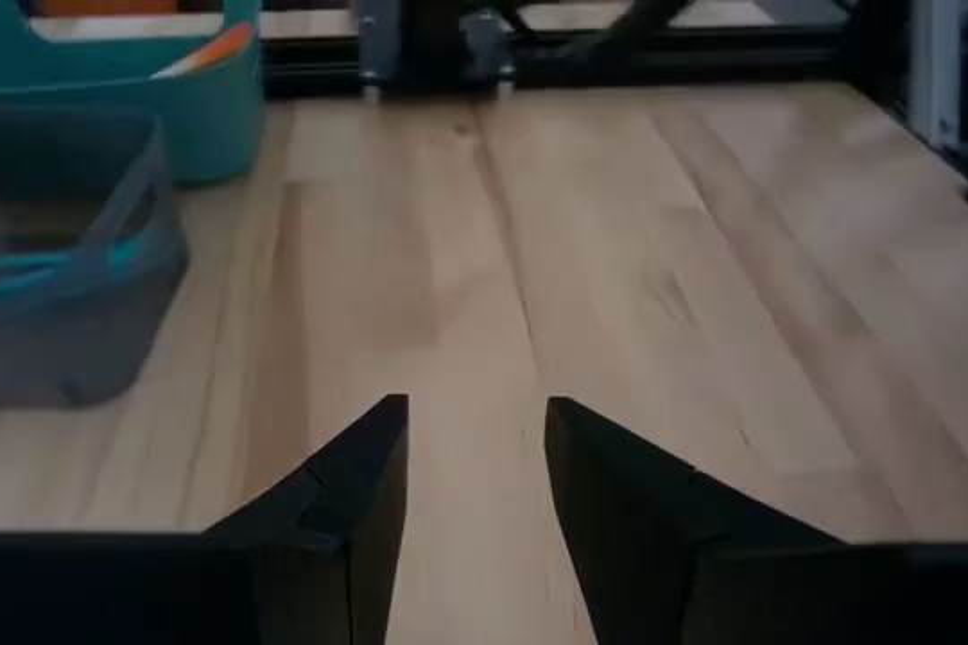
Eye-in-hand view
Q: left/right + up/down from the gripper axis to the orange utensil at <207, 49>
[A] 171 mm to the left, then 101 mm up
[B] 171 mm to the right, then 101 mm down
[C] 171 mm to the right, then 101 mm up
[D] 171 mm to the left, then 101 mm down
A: [A]
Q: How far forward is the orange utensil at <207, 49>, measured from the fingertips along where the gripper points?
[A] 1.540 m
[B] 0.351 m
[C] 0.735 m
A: [B]
